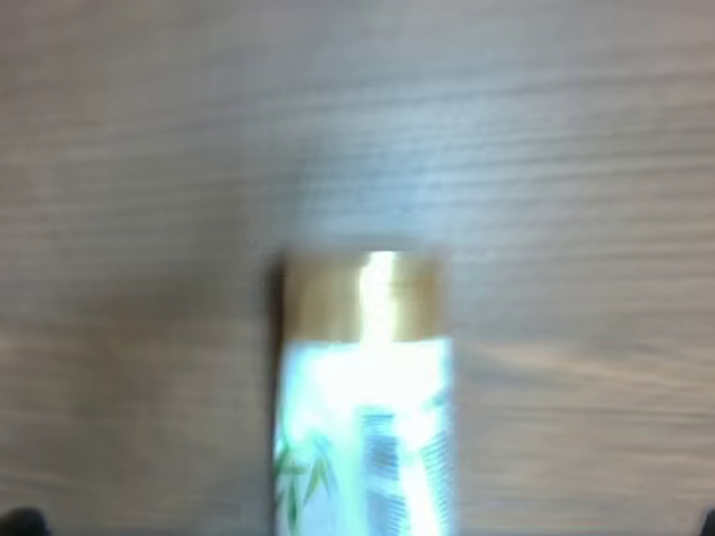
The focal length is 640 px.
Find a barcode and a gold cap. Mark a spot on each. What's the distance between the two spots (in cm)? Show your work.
Barcode: at (388, 505), depth ≈ 18.0 cm
Gold cap: at (362, 295), depth ≈ 17.2 cm
Offset in the image plane ≈ 5.9 cm
Depth offset = 18.0 - 17.2 = 0.8 cm
Distance = sqrt(offset in the image plane^2 + depth offset^2) = sqrt(5.9^2 + 0.8^2) = 6.0 cm
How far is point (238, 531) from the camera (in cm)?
22.3
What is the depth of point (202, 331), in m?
0.214
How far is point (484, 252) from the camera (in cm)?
22.2
